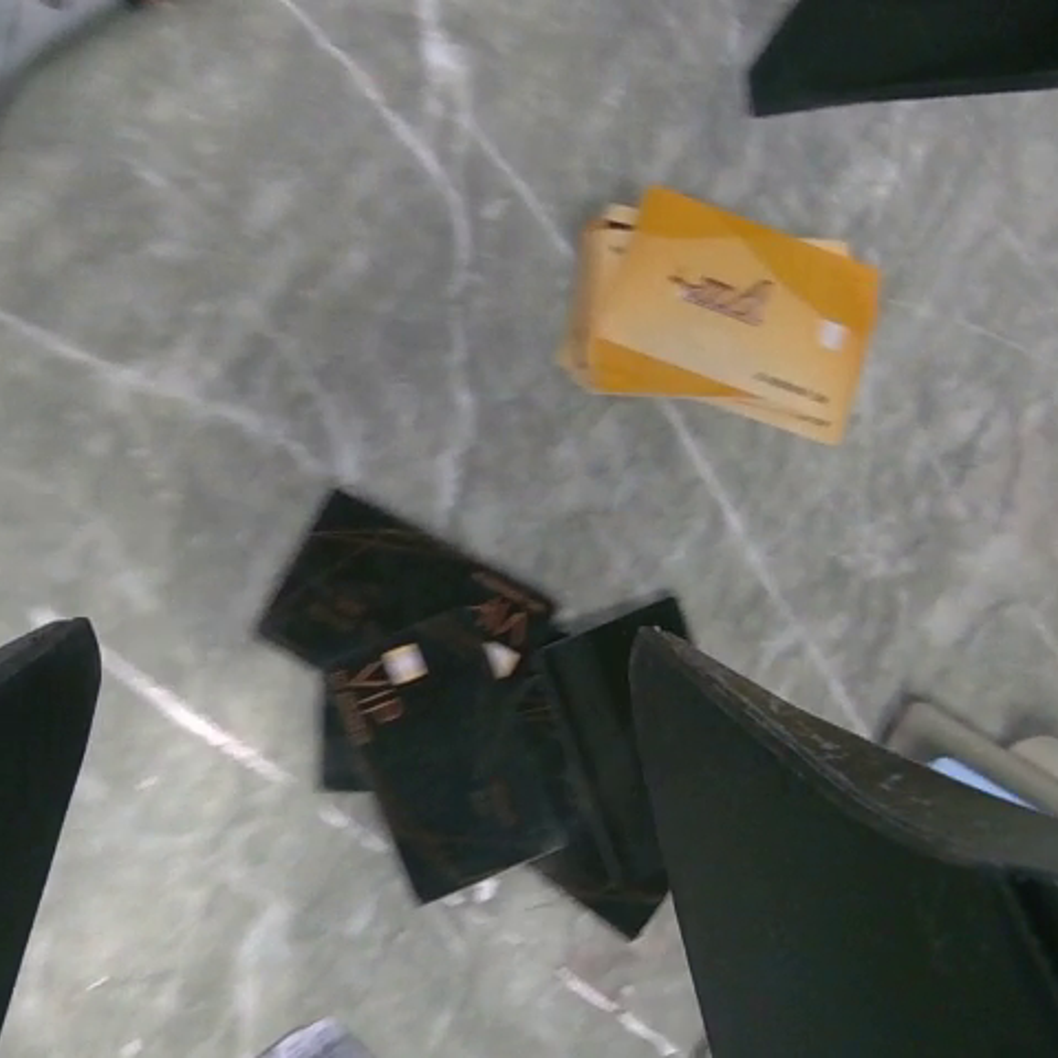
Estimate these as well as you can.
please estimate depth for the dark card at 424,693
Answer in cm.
31.2 cm
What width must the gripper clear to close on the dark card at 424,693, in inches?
2.0 in
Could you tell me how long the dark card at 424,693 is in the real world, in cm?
8.3 cm
